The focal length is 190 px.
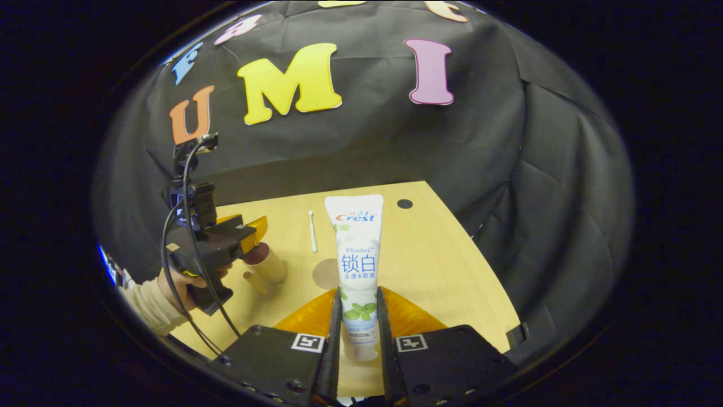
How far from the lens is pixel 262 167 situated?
1.913ft

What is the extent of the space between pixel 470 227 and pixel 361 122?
757 mm

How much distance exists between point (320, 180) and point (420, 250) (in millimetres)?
451

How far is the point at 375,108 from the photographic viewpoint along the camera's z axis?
1.583 feet

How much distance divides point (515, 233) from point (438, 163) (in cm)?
49.1

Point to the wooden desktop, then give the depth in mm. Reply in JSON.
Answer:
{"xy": [440, 265], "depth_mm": 384}

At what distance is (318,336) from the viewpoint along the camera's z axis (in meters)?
0.065

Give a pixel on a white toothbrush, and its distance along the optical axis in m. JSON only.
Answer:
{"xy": [312, 230], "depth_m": 0.508}

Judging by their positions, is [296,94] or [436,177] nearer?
[296,94]

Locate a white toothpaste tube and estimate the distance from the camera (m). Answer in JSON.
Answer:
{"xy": [359, 249], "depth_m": 0.123}

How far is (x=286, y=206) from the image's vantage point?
623 mm

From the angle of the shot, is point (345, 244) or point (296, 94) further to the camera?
point (296, 94)

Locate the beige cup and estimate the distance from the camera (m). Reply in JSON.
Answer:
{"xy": [268, 270], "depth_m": 0.323}

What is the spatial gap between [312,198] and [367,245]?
56.7 centimetres

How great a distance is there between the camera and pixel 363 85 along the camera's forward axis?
1.421 ft

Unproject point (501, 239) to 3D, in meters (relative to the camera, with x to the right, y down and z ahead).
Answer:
(0.653, 0.161, 0.654)

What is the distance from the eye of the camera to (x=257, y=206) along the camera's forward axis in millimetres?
639

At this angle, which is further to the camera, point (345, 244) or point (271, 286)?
point (271, 286)

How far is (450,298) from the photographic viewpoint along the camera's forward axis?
0.309 m

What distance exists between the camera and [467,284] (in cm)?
33.0

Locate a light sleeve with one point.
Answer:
(148,305)

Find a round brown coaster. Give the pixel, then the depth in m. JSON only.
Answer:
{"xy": [325, 274], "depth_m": 0.387}

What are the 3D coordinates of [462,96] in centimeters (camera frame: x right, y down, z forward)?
(34.1, -43.5, 42.8)
